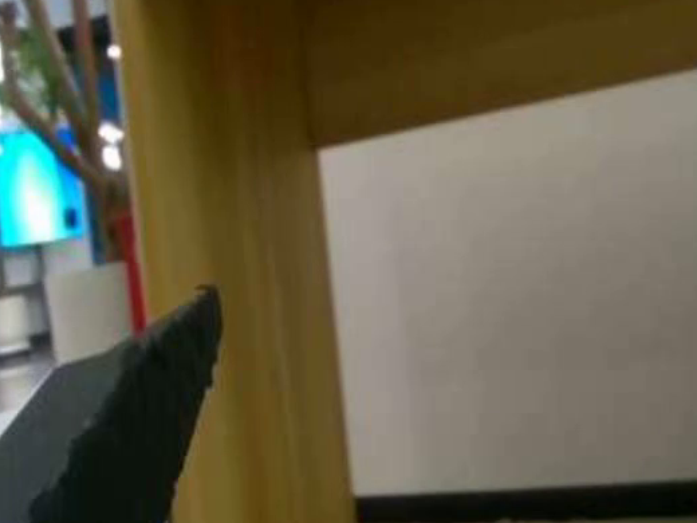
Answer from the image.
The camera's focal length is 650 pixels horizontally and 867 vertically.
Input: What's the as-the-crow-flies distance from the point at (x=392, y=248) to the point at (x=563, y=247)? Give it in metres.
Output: 0.320
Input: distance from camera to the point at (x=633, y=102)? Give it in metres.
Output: 1.043
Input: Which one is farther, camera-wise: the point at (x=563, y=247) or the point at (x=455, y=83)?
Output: point at (x=563, y=247)
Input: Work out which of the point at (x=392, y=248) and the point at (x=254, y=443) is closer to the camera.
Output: point at (x=254, y=443)
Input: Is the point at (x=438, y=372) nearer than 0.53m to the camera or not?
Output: no
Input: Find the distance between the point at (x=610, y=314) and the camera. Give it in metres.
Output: 1.080
